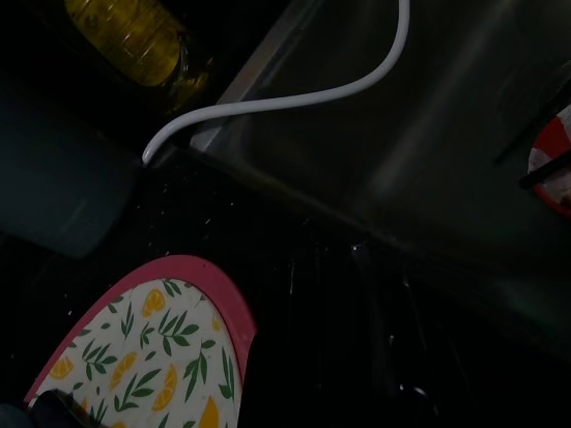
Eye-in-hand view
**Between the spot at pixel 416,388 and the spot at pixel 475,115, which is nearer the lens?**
The nearer one is the spot at pixel 416,388.

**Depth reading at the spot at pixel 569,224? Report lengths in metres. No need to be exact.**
That's 0.31 metres.

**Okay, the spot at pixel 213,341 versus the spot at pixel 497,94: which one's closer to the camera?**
The spot at pixel 213,341 is the nearer one.

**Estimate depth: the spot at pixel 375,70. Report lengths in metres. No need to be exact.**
It's 0.36 metres away.

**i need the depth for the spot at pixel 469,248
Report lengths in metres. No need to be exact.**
The depth is 0.35 metres.

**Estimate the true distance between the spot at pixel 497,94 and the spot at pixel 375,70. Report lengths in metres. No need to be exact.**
About 0.15 metres, straight-line.

